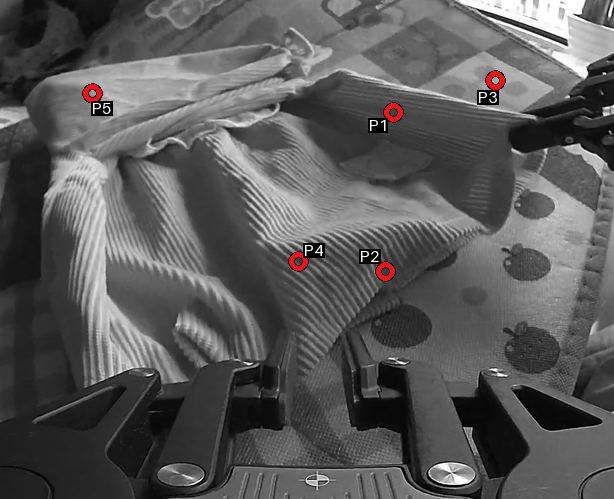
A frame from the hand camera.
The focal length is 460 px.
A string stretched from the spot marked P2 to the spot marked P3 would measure 0.276 m.
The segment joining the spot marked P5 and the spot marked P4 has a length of 0.256 m.
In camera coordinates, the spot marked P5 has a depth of 0.340 m.
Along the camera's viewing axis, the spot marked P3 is 0.388 m out.
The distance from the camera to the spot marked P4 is 0.213 m.
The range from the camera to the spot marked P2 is 0.220 m.
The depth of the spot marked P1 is 0.314 m.
